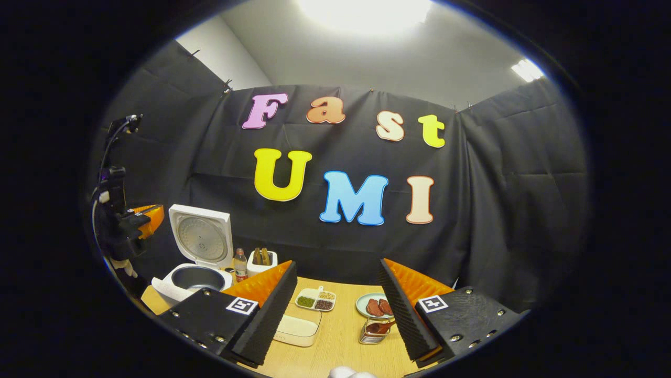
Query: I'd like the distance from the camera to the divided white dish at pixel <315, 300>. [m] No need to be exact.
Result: 0.56 meters
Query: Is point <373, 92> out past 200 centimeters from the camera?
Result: nope
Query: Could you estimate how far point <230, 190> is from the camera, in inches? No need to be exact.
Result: 34 inches
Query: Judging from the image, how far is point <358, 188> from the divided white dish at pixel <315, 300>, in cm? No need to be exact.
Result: 66 centimeters
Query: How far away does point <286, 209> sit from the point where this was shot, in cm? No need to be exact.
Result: 88 centimeters
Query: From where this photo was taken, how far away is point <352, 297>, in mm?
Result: 614 millimeters
